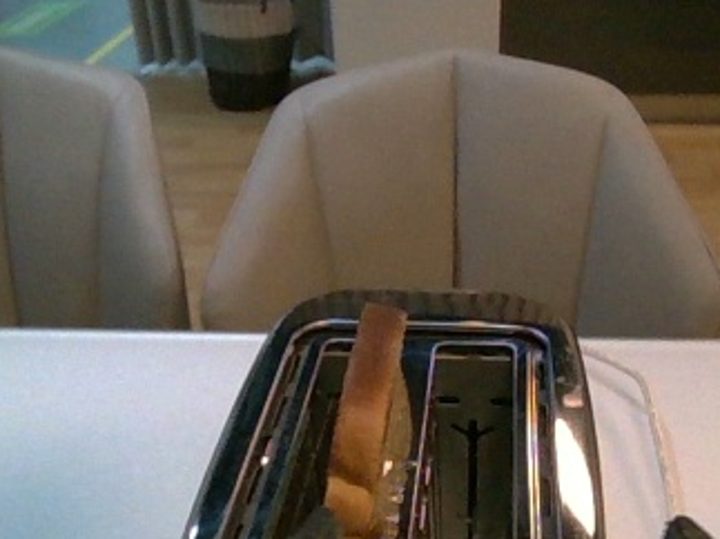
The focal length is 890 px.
Which is at a greater distance from the camera, point (90, 157) or point (444, 524)? Point (90, 157)
Which is at a greater distance from the camera, point (261, 203) or point (14, 448)? Point (261, 203)
Where along the depth axis is point (203, 328), counting from the camera? 85.9 cm
depth of point (108, 145) 95.3 cm
